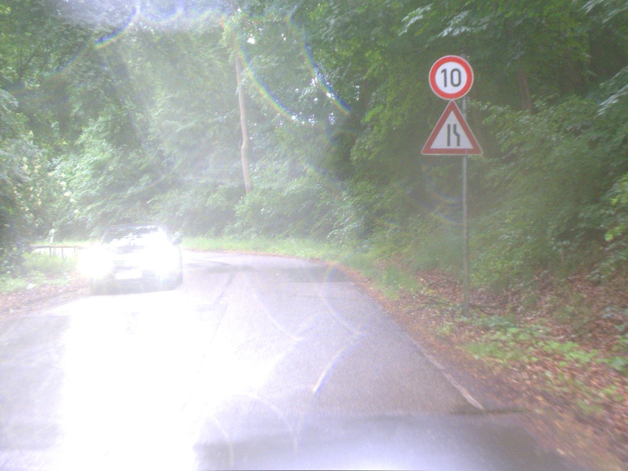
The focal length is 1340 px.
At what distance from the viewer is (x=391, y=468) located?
7.97 m

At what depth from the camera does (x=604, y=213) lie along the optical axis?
2047cm

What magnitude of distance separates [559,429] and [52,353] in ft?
22.9

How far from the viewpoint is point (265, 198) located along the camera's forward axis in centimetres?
6604

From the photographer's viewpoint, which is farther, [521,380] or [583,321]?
[583,321]

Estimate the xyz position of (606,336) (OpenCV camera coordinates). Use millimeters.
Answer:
(3601, 1233, 16604)

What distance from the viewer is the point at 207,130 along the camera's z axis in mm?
77882

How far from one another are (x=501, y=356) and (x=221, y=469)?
591 centimetres

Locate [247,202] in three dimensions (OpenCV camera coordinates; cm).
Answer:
(-350, -173, 7045)

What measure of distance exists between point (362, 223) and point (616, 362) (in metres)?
39.2

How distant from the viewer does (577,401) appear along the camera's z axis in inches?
420

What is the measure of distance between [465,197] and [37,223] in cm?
1441

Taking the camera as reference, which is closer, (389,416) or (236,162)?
(389,416)

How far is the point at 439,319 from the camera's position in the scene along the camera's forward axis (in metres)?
18.6

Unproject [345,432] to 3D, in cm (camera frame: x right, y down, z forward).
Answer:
(22, 135, 927)

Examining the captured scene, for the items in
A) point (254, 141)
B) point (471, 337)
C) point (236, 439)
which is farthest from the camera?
point (254, 141)

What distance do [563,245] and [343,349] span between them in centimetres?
696

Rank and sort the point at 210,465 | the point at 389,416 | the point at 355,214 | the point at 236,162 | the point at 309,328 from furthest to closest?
1. the point at 236,162
2. the point at 355,214
3. the point at 309,328
4. the point at 389,416
5. the point at 210,465

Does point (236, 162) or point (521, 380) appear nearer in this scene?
point (521, 380)

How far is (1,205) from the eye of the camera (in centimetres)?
3594

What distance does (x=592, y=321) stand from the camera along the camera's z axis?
1745 centimetres

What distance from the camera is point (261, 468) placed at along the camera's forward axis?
8.02 metres

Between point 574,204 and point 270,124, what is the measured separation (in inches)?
2020
